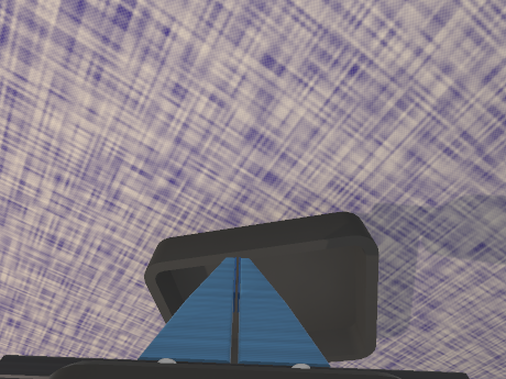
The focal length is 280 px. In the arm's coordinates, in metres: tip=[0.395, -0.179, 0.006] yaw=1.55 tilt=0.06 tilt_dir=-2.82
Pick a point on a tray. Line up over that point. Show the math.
Tray: at (303, 280)
Going straight down, the gripper lands at: (241, 199)
Offset right in the image ≈ 0.044 m
Offset up in the image ≈ -0.061 m
Image right, in the arm's axes = (cos(yaw), sin(yaw)) = (cos(1.55), sin(1.55)) = (0.021, 1.000)
Image up, in the arm's axes = (-sin(yaw), cos(yaw)) = (-1.000, 0.021)
Move = offset right × image right + offset up × image up = 0.044 × (0.021, 1.000) + (-0.061) × (-1.000, 0.021) = (0.062, 0.043) m
Target = tip + move = (0.395, -0.179) + (0.062, 0.043) = (0.457, -0.136) m
Length of the move = √(0.062² + 0.043²) = 0.075 m
Lined up before the move (within 0.02 m)? 0.075 ≥ 0.02, so no
